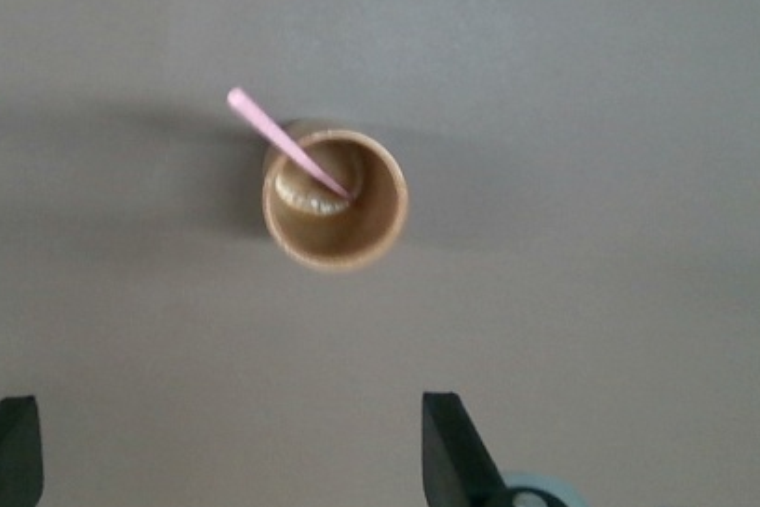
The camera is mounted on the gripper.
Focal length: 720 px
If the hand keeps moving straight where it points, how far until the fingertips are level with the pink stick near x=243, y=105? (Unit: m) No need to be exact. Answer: 0.27 m.
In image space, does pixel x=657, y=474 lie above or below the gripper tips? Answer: Below.
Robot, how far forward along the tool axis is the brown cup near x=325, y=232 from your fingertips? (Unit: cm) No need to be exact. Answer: 32 cm.
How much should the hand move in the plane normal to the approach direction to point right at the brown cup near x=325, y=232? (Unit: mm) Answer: 45 mm to the right and 32 mm down.
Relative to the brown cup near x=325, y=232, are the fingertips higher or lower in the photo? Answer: Lower.
